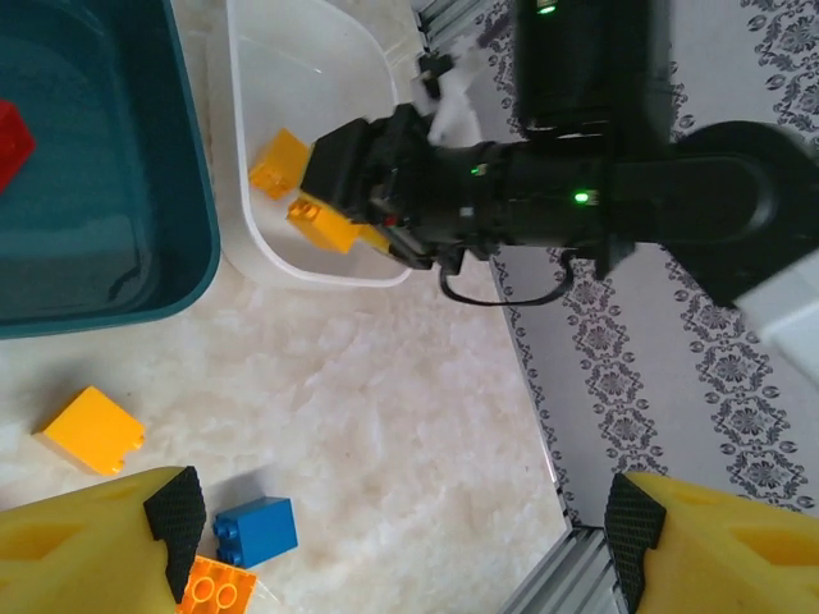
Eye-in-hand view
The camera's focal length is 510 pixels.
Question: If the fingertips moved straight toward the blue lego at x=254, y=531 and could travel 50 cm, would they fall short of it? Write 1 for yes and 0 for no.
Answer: 0

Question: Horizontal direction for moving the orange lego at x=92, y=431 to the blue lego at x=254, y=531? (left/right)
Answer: Right

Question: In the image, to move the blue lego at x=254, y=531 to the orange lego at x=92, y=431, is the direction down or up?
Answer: Up

